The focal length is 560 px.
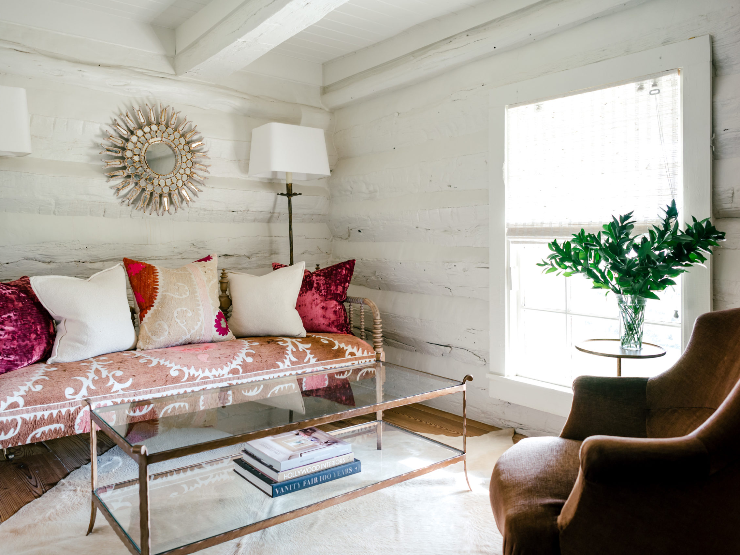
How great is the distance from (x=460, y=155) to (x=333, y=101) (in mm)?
1248

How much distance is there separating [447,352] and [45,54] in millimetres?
2849

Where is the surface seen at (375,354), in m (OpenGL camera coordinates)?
(0.03, -0.45, -3.26)

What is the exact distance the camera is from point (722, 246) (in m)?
2.28

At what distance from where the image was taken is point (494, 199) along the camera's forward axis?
3053 mm

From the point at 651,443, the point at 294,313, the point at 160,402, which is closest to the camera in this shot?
the point at 651,443

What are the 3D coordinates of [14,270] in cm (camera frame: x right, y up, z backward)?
(-194, 4, -300)

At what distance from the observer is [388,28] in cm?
339

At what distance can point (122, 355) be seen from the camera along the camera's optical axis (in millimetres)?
2698

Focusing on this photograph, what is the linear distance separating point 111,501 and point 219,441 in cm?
51

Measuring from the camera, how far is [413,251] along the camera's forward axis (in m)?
3.69

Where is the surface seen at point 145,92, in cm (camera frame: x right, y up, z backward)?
(-137, 113, -335)

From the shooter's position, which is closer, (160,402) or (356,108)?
(160,402)

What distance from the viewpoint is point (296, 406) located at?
201cm

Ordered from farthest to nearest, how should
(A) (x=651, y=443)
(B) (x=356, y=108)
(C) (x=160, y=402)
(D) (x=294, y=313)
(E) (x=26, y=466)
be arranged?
(B) (x=356, y=108)
(D) (x=294, y=313)
(E) (x=26, y=466)
(C) (x=160, y=402)
(A) (x=651, y=443)

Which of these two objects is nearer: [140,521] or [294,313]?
[140,521]

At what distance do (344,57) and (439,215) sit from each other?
4.58 ft

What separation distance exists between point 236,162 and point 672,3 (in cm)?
261

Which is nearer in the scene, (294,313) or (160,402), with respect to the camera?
(160,402)

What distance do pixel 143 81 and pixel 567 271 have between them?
2649mm

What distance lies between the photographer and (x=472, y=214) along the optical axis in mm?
3217

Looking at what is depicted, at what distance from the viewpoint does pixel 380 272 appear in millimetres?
3940

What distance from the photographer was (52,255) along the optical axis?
10.2 feet
